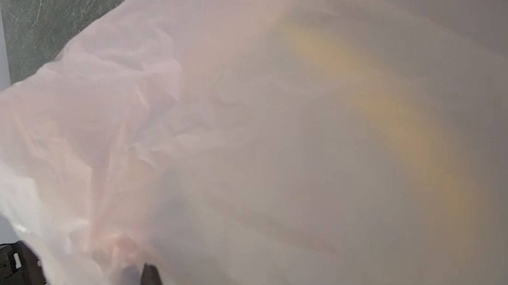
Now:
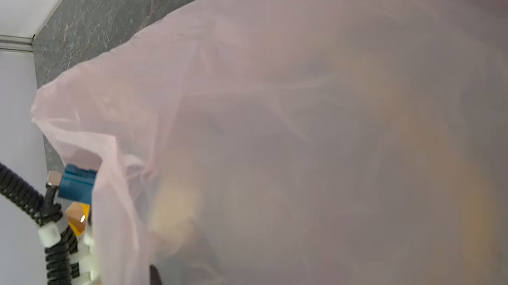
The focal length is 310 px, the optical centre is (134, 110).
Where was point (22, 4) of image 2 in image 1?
out of view
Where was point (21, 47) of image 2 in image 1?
out of view
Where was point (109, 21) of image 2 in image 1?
out of view
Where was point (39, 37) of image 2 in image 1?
out of view
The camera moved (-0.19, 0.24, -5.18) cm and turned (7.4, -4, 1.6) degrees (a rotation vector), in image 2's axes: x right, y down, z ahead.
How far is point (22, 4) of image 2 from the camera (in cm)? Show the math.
Match in image 1: out of view, so can't triangulate
Depth ~ 71.7 cm
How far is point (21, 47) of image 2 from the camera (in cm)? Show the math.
Match in image 1: out of view, so can't triangulate
Depth ~ 84.0 cm
